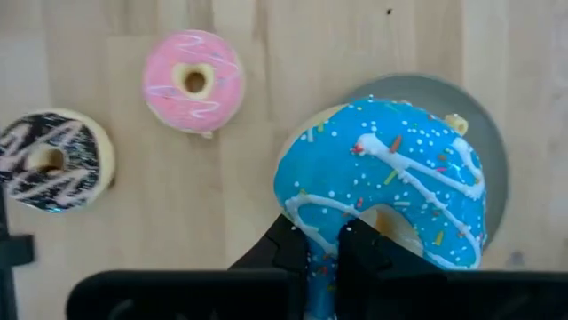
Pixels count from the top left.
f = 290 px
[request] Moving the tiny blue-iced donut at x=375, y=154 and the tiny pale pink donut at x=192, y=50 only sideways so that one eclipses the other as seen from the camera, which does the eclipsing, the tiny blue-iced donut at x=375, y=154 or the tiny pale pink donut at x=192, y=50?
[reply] the tiny blue-iced donut
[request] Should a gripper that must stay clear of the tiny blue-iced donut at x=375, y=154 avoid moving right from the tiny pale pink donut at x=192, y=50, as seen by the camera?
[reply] yes
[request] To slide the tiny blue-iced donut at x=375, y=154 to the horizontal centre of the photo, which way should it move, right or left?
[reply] left
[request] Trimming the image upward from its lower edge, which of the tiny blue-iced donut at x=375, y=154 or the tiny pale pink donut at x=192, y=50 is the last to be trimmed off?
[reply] the tiny pale pink donut
